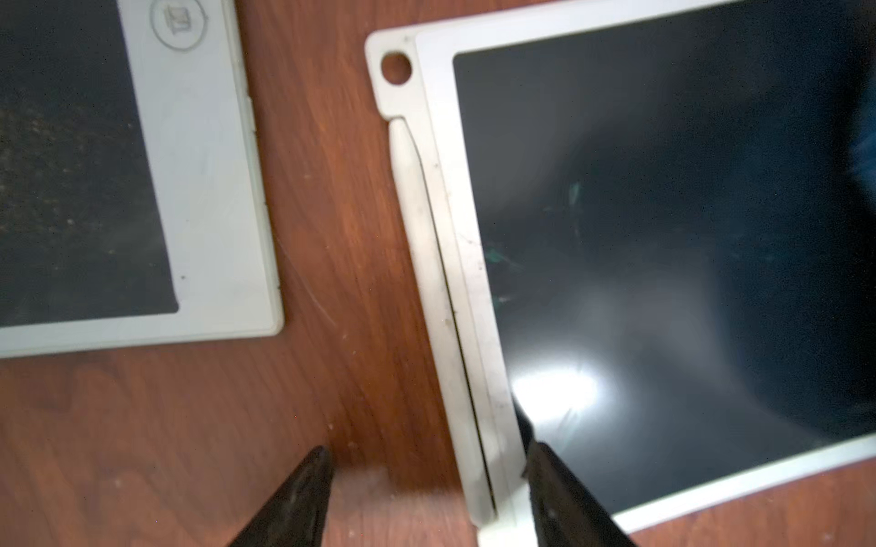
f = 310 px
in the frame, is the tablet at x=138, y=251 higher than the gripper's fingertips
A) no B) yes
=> B)
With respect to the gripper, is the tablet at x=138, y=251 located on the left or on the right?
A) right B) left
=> B)
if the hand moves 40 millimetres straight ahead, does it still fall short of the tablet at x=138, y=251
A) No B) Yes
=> A)
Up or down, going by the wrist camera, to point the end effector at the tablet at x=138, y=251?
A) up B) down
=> A)
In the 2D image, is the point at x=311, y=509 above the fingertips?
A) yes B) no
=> B)
